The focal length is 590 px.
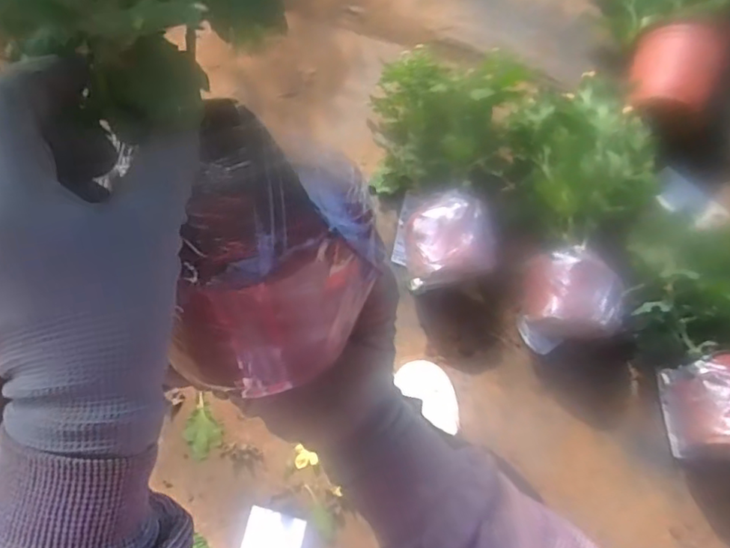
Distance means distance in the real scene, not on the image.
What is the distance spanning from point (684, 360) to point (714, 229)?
19.7 centimetres

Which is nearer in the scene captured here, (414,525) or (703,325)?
(414,525)

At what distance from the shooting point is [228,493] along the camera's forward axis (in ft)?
2.643

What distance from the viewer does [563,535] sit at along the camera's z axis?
0.332 m

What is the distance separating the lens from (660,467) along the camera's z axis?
34.52 inches

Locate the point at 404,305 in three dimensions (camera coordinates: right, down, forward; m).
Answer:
(0.055, 0.047, 0.895)

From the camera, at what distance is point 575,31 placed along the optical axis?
3.938 feet

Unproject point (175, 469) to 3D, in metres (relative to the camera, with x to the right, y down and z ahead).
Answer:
(-0.265, 0.271, 0.800)

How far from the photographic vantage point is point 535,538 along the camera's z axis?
32.4 centimetres

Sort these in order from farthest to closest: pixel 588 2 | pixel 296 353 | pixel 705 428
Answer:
pixel 588 2
pixel 705 428
pixel 296 353

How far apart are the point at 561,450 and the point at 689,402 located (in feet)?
0.602

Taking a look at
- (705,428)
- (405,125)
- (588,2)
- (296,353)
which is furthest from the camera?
(588,2)

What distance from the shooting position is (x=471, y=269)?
0.885 m

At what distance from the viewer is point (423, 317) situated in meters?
0.896

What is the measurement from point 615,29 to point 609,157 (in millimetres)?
417

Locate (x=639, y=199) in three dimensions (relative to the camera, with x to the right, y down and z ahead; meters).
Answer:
(0.426, -0.117, 0.978)

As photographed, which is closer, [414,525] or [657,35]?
[414,525]

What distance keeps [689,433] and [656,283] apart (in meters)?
0.210

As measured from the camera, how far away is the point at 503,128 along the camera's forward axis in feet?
3.315

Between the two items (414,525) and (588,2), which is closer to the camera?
(414,525)

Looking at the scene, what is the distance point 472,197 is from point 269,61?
0.520 meters

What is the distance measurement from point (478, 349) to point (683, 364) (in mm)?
285

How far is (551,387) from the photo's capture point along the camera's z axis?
2.900 feet
